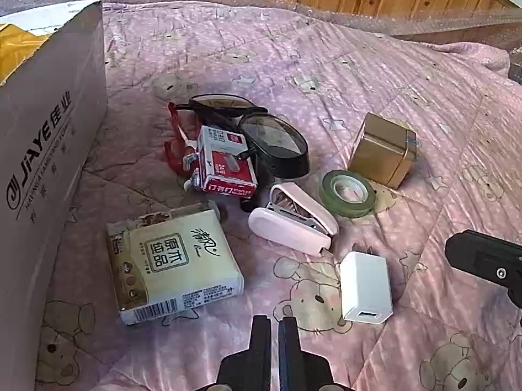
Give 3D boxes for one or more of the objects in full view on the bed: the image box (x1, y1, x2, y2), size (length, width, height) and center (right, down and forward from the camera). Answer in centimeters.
- white power adapter: [340, 251, 393, 324], [4.6, 3.2, 1.6], [7.0, 6.2, 21.4] cm
- pink stapler: [248, 183, 339, 255], [5.9, 3.9, 2.1], [2.4, 1.8, 24.4] cm

